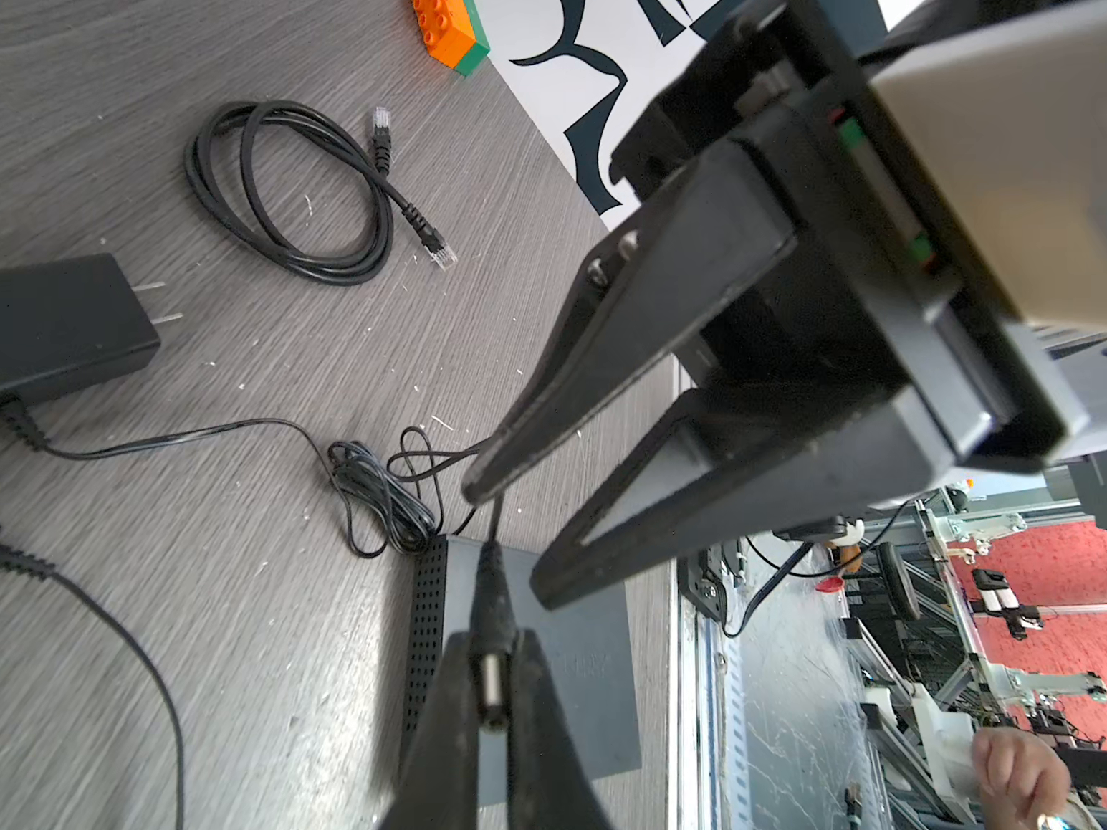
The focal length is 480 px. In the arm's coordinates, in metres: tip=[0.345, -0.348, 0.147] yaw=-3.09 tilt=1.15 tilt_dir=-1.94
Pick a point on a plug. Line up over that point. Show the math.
Plug: at (39, 330)
Where the gripper would land: (240, 678)
Offset right in the image ≈ -0.091 m
Offset up in the image ≈ 0.086 m
Image right, in the arm's axes = (cos(yaw), sin(yaw)) = (cos(-3.09), sin(-3.09)) = (-0.999, -0.052)
Image up, in the arm's axes = (-sin(yaw), cos(yaw)) = (0.052, -0.999)
Move = offset right × image right + offset up × image up = -0.091 × (-0.999, -0.052) + 0.086 × (0.052, -0.999) = (0.095, -0.081) m
Goal = tip + move = (0.345, -0.348) + (0.095, -0.081) = (0.440, -0.429) m
Length of the move = √(0.095² + (-0.081)²) = 0.125 m
Already lined up (within 0.02 m)? 0.125 ≥ 0.02, so no
